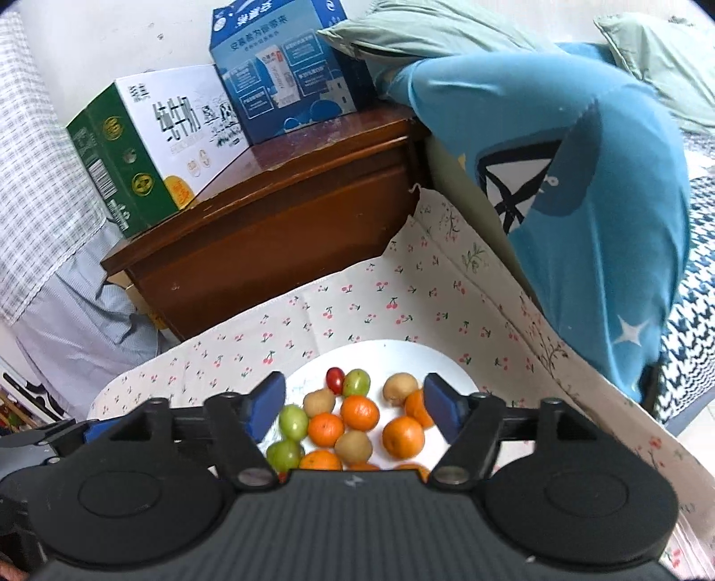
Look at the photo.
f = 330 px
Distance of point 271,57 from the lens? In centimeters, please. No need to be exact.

Roughly 45 cm.

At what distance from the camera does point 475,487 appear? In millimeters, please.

Roughly 54 mm.

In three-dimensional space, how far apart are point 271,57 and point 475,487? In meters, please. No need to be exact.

Roughly 0.62 m.

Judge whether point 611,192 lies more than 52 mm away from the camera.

Yes.

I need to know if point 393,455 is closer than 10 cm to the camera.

No.

